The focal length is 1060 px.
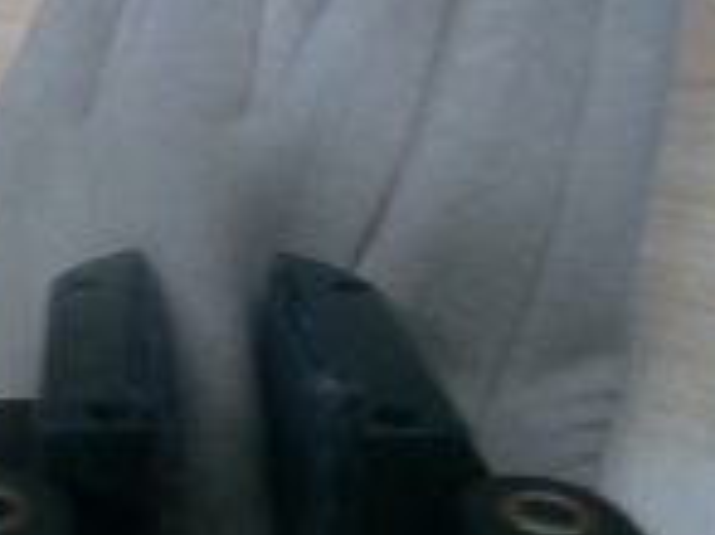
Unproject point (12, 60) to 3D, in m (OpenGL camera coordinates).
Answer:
(-0.045, 0.028, -0.134)

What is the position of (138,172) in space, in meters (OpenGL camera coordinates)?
(-0.024, 0.010, -0.113)

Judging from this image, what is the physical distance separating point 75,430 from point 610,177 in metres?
0.066

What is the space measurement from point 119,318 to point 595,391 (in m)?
0.046

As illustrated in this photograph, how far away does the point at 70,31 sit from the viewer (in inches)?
5.17

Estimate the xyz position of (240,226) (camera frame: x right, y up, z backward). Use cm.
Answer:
(-1.2, 0.4, -11.0)

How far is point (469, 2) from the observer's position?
0.131 metres

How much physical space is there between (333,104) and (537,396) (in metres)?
0.040

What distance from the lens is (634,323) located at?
114 mm

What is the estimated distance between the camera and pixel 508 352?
0.106 m

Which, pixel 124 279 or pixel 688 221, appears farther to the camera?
pixel 688 221

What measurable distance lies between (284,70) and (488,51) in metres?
0.023

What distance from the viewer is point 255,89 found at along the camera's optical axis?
0.414ft

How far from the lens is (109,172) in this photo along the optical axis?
0.113 metres

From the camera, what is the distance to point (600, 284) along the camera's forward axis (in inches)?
4.28

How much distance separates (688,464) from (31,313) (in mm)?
70

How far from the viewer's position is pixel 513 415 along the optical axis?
0.337 feet

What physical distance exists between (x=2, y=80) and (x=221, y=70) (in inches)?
1.26

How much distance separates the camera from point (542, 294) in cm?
10.8
